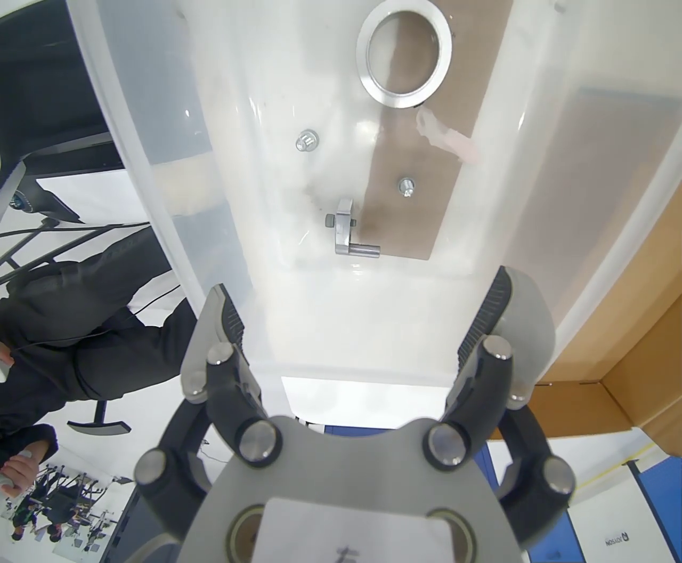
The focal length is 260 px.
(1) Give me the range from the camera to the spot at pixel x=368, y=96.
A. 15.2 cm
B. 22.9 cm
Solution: A. 15.2 cm
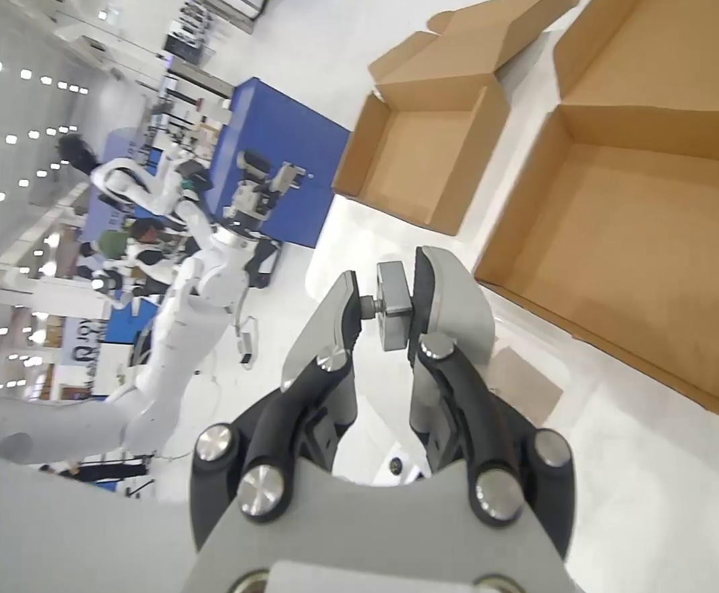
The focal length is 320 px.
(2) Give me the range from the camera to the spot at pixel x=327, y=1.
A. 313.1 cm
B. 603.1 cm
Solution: A. 313.1 cm
